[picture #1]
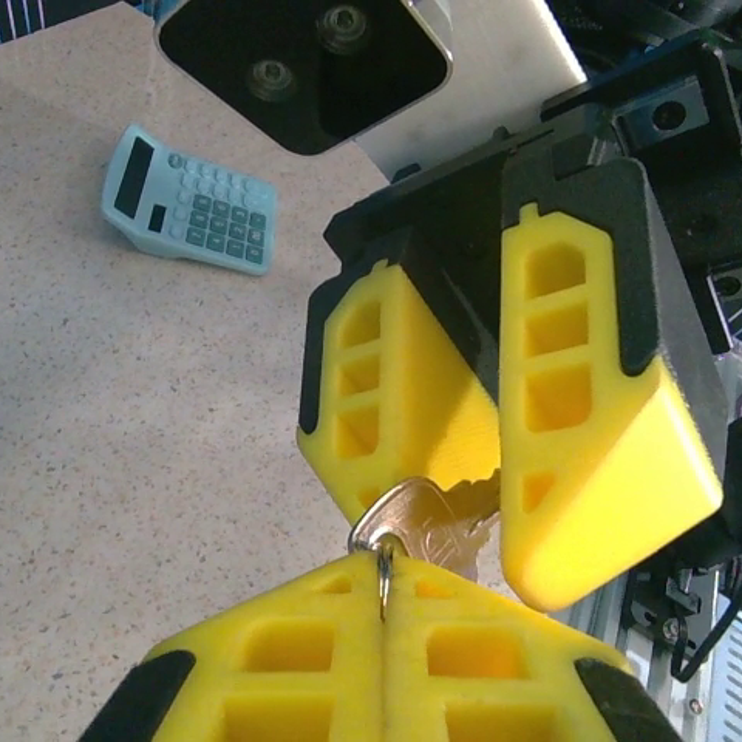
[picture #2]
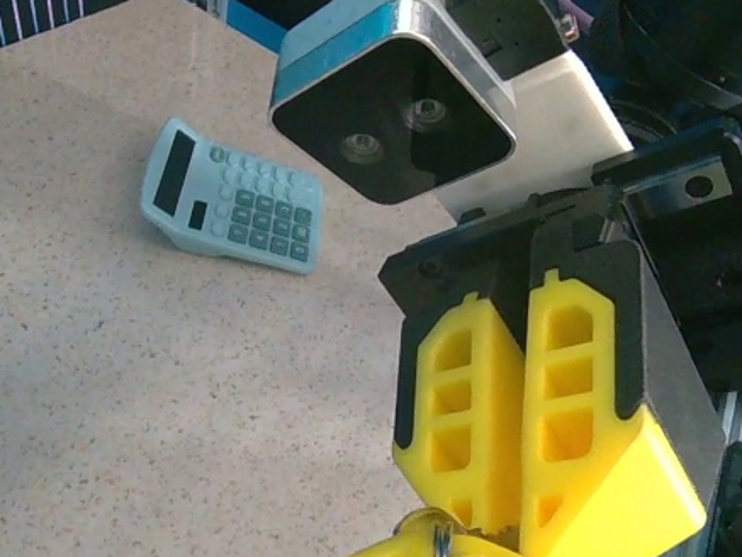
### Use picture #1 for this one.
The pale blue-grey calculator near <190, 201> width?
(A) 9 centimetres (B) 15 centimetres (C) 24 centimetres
(B)

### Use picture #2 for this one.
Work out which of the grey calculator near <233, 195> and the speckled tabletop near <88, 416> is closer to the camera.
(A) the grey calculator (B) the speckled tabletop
(B)

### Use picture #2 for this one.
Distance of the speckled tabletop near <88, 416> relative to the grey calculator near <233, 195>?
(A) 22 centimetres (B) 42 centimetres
(A)

